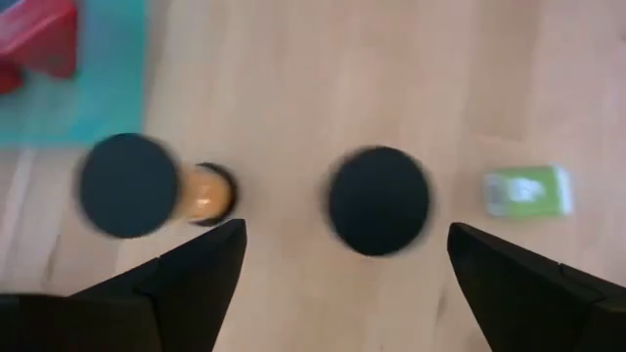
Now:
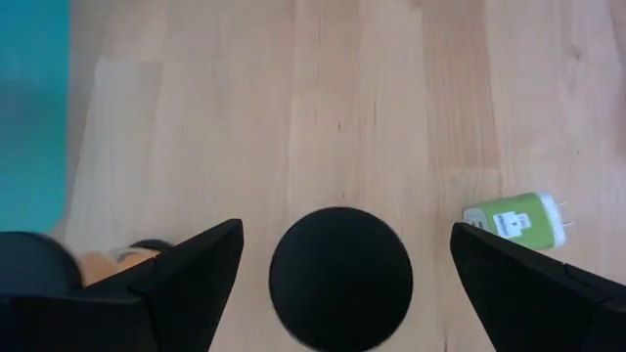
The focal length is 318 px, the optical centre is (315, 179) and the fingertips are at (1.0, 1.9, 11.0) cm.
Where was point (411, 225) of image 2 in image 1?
[435, 180]
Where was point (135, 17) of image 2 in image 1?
out of view
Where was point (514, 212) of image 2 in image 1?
[529, 180]
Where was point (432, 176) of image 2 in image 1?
[462, 141]
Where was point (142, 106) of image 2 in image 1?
[210, 45]
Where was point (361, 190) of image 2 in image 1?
[396, 144]
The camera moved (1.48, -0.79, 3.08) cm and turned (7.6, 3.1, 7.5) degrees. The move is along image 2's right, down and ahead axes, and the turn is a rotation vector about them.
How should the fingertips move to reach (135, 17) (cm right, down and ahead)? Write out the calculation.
In image 1: out of view, so can't triangulate
Depth ≈ 23.1 cm
Right of the camera ≈ -13.3 cm
Down from the camera ≈ -11.9 cm
From the fingertips = (right, down, depth) - fingertips = (-13.3, -11.9, 23.1) - (1.0, 1.9, 11.0) = (-14.3, -13.8, 12.1) cm
If I closed now, would that point be between the fingertips? no
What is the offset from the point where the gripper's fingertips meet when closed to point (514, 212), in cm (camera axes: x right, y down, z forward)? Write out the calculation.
In image 1: (529, 180)
Lens distortion: small
With the camera's turn undone = (529, 180) rotated by (-7.6, -3.1, -7.5) degrees = (507, 195)
Disparity in y = 195 - 212 = -17 px
Pixels from centre = 195 - 179 = 16 px
Depth = (focal length * move down - pixels from centre * move ahead) / disparity = (318 * (-0.79) - 16 * 3.08) / (-17) = (-251.22 - 49.28) / (-17) = -300.5 / (-17) = 17.7 cm
Right of the camera = (x - centre x) * depth / focal length = (514 - 315) * 17.7 / 318 = 11.1 cm
Down from the camera = (y - centre y) * depth / focal length = (212 - 179) * 17.7 / 318 = 1.8 cm
From the fingertips = (right, down, depth) - fingertips = (11.1, 1.8, 17.7) - (1.0, 1.9, 11.0) = (10.1, -0.1, 6.7) cm
If I closed now, would that point be between the fingertips? no
